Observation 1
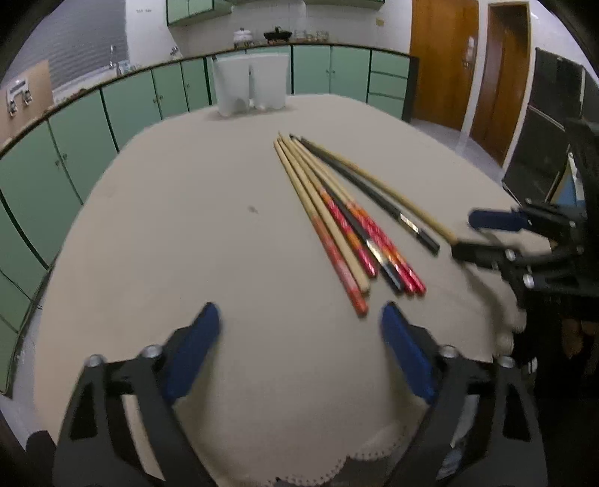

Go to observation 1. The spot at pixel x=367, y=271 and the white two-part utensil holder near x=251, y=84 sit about 0.421m from each other.
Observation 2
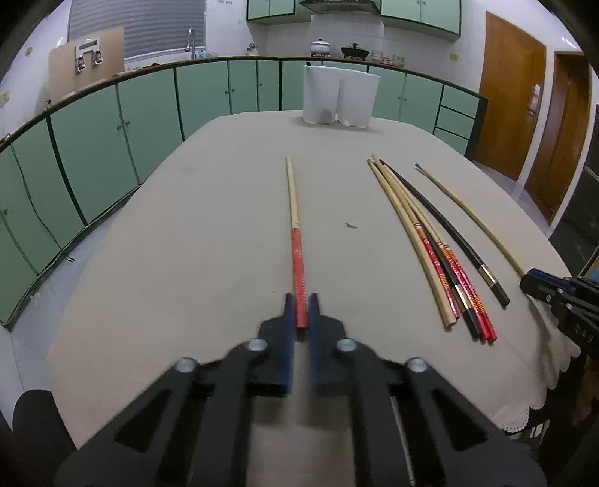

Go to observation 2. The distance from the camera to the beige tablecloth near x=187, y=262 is 0.147m.
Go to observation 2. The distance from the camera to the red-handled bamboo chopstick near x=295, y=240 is 0.161m.
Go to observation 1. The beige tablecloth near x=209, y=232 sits 0.162m from the camera.
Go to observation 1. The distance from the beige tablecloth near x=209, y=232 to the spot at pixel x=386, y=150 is 0.240m.
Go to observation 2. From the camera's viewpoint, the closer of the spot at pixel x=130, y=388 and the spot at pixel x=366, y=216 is the spot at pixel x=130, y=388.
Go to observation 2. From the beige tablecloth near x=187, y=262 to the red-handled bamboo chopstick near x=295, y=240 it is 0.079m.
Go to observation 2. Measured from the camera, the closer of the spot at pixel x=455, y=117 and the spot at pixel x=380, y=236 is the spot at pixel x=380, y=236.
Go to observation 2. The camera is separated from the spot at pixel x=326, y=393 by 0.069m.
